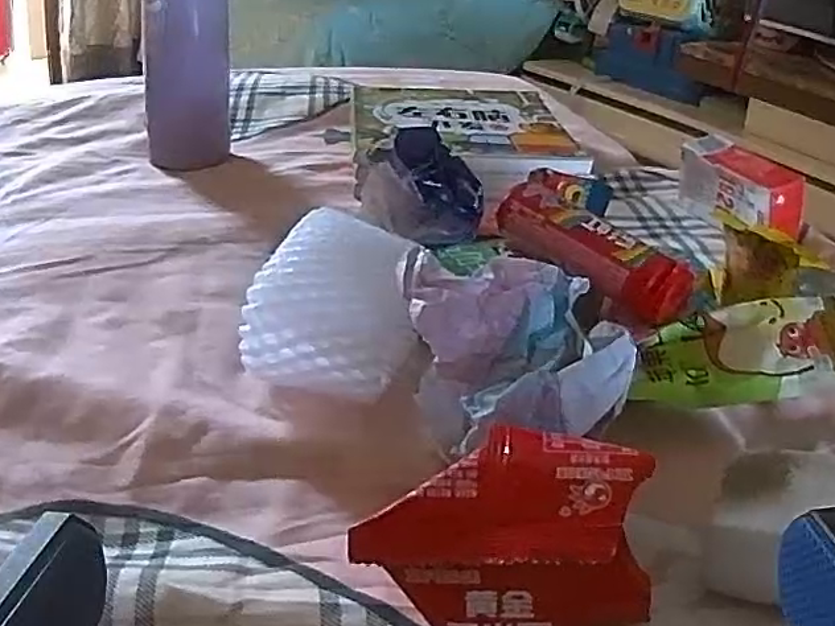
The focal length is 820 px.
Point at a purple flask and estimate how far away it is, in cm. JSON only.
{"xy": [186, 28], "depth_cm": 52.4}
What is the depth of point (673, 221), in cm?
51.1
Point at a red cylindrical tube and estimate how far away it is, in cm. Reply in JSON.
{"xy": [597, 250], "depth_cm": 35.8}
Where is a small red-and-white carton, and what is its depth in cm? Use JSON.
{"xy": [744, 185], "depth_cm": 48.3}
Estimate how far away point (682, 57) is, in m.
1.496
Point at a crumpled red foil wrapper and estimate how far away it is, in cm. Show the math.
Position in the image: (511, 543)
Opposite edges: (351, 529), (627, 540)
Size in pixels = √((627 - 351)² + (540 - 529)²) = 276 px
Actual size ≈ 7.6 cm
Depth = focal length × actual size / size in pixels = 820 × 7.6 / 276 = 22.6 cm
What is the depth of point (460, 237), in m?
0.370
